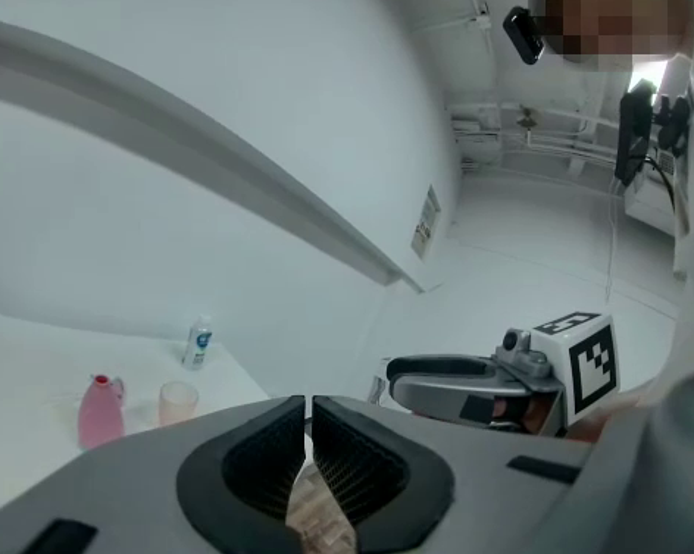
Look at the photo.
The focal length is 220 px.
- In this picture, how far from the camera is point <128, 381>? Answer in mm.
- 351 millimetres from the camera.
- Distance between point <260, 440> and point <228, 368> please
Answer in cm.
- About 75.6 centimetres apart.
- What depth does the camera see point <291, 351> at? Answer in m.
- The depth is 1.210 metres.
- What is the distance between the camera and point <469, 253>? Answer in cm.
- Roughly 233.2 centimetres.
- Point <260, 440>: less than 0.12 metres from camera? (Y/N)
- Y.
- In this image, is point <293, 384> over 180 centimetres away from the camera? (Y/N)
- N.
